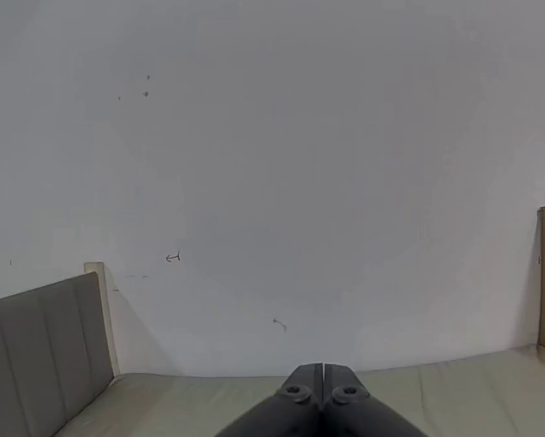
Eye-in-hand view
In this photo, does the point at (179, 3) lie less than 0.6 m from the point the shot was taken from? no
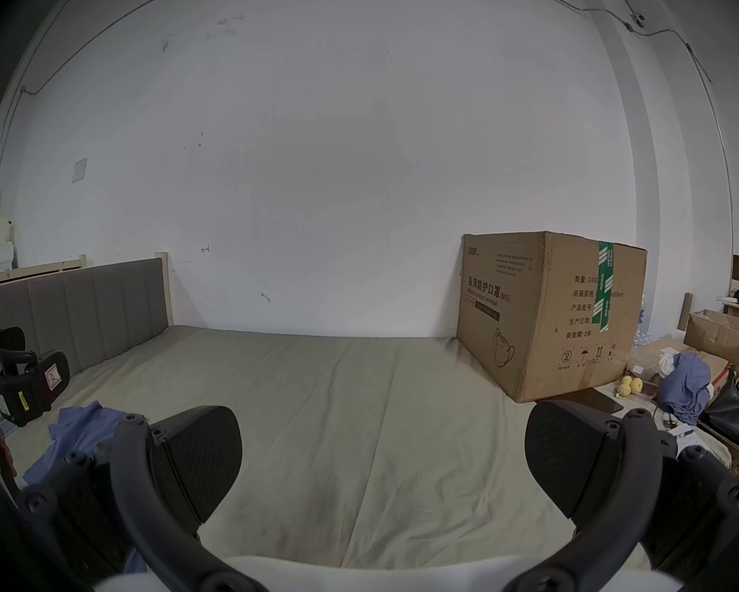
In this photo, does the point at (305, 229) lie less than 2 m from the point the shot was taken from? yes
